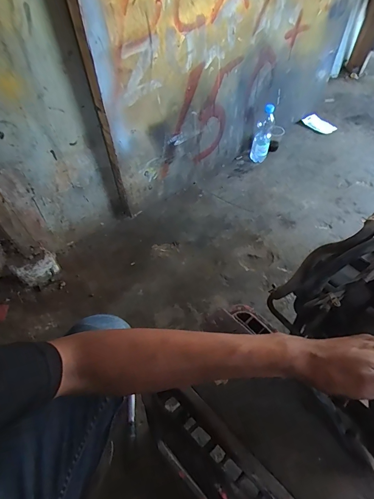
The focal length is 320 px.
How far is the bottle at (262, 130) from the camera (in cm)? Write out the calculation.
Endpoints: (270, 103), (256, 163)
Actual size ≈ 25.8 cm
Size in pixels = √((270 − 256)² + (163 − 103)²) = 62 px
Depth = focal length × actual size ÷ size in pixels = 320 × 25.8 ÷ 62 = 133.2 cm
